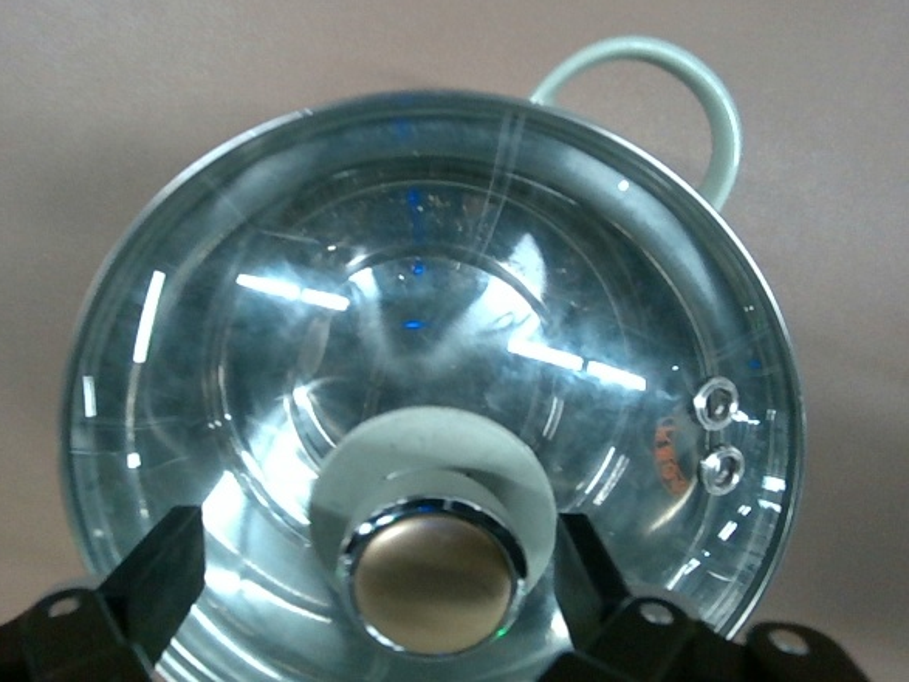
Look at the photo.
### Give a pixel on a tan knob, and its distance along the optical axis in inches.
column 435, row 586, 5.2 inches

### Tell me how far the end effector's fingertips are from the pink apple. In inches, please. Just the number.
No pink apple in view.

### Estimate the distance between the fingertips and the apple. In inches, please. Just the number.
Not visible.

